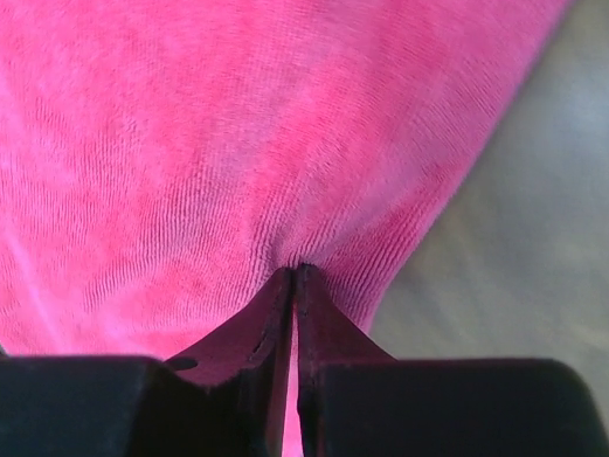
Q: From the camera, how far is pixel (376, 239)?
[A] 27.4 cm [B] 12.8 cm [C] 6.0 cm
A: [B] 12.8 cm
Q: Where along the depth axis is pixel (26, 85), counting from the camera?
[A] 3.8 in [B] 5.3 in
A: [B] 5.3 in
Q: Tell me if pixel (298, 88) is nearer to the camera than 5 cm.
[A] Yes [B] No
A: [B] No
